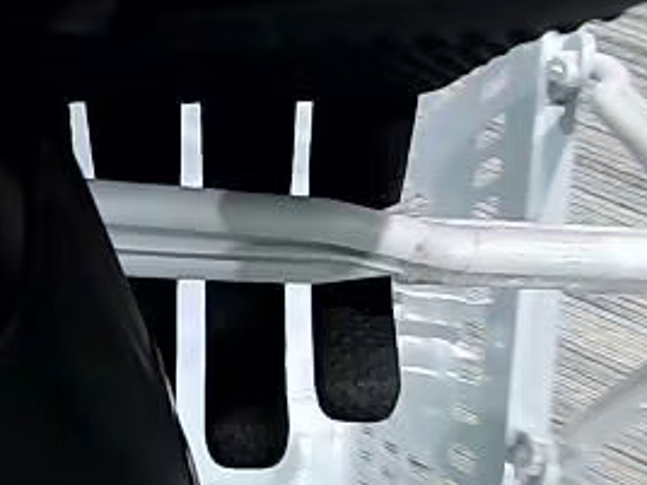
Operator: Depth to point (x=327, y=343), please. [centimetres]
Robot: 13.3 centimetres
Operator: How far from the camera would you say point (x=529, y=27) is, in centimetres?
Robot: 7.3 centimetres
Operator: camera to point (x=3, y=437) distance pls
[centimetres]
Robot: 5.6 centimetres
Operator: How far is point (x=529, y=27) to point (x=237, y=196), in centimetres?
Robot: 5.1 centimetres
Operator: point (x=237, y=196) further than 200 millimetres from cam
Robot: nope
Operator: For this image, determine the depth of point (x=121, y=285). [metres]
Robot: 0.069 metres
